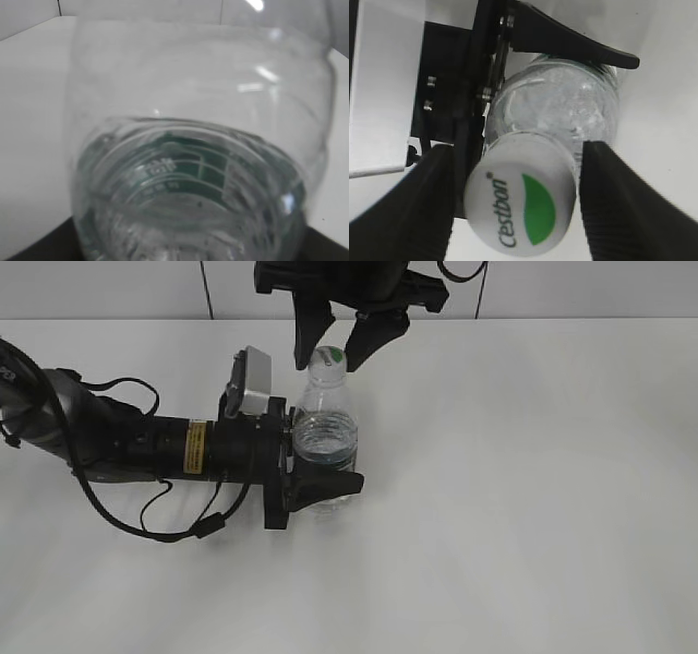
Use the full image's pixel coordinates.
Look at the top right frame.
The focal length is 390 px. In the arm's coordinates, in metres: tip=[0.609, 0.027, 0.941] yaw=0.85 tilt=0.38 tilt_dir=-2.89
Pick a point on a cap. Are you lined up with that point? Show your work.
Cap: at (520, 206)
Where the gripper would land: (518, 171)
Offset right in the picture: about 0.005 m
Offset up in the picture: about -0.003 m
Picture right, in the arm's axes = (cos(yaw), sin(yaw)) = (cos(0.85), sin(0.85)) = (0.660, 0.751)
Picture up, in the arm's axes = (-sin(yaw), cos(yaw)) = (-0.751, 0.660)
Move = offset right * picture right + offset up * picture up = 0.005 * (0.660, 0.751) + (-0.003) * (-0.751, 0.660) = (0.006, 0.002) m
Target = tip + move = (0.609, 0.027) + (0.006, 0.002) = (0.615, 0.029) m
Distance to move = sqrt(0.006^2 + 0.002^2) = 0.006 m
Lined up (within 0.02 m)? 0.006 < 0.02, so yes
